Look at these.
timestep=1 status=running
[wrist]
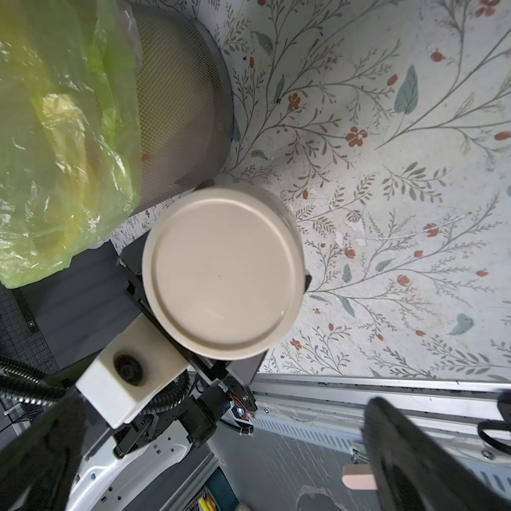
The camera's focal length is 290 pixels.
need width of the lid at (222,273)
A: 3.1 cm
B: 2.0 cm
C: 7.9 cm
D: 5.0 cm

C

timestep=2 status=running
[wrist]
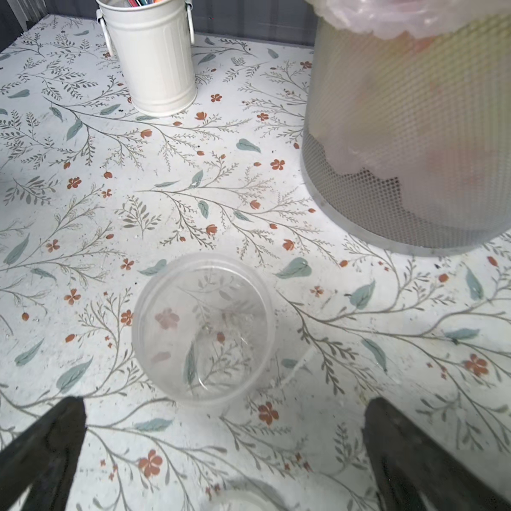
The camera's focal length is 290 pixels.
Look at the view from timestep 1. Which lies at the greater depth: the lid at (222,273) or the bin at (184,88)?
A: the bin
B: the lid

A

